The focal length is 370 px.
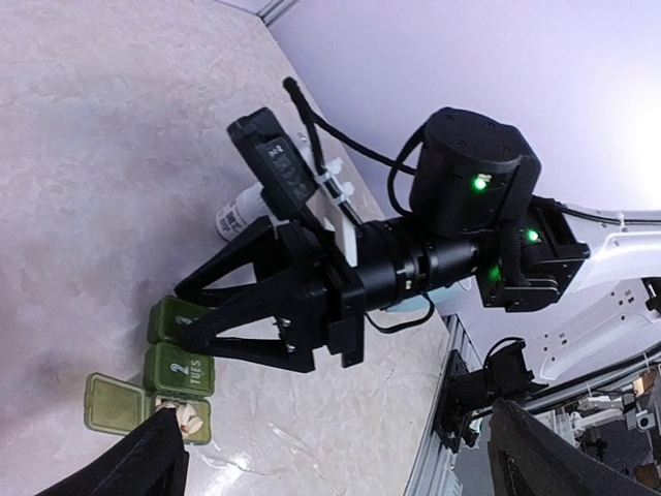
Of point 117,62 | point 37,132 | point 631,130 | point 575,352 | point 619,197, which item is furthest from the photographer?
point 619,197

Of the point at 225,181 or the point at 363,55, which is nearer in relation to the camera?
the point at 225,181

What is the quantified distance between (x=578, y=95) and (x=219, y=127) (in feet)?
1.887

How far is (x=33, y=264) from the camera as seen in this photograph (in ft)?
0.532

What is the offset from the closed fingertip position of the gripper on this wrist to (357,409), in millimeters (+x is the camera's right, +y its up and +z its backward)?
(25, -110, -247)

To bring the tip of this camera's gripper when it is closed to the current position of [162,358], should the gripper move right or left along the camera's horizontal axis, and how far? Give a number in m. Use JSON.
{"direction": "left", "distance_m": 0.096}

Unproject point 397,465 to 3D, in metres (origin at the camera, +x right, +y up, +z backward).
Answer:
(0.071, -0.237, -0.348)

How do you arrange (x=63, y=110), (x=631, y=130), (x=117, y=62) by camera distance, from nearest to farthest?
1. (x=63, y=110)
2. (x=117, y=62)
3. (x=631, y=130)

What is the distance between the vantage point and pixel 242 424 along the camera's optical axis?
0.234m

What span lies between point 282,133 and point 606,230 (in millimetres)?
247

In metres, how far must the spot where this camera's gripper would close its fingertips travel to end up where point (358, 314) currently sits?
0.097

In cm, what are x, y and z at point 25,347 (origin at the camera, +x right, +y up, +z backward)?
(-16.3, -5.3, -14.1)

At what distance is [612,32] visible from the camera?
41.9 cm

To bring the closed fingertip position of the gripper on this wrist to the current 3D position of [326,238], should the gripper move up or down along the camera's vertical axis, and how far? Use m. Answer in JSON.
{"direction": "up", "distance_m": 0.057}

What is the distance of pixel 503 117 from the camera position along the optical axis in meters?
0.560

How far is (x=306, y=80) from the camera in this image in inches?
26.76

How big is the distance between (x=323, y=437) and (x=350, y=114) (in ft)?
1.867

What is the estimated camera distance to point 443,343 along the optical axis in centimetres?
59.7

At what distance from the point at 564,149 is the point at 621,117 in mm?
131

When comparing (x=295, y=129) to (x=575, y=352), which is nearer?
(x=575, y=352)

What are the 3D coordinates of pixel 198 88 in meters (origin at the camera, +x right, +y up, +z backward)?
(-0.147, 0.177, -0.358)

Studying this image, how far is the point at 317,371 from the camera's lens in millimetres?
322

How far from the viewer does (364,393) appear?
0.361m

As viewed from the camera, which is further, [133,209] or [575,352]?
[575,352]

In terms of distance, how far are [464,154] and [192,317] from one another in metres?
0.182

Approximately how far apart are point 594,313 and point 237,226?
0.448m

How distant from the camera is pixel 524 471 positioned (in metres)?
0.072
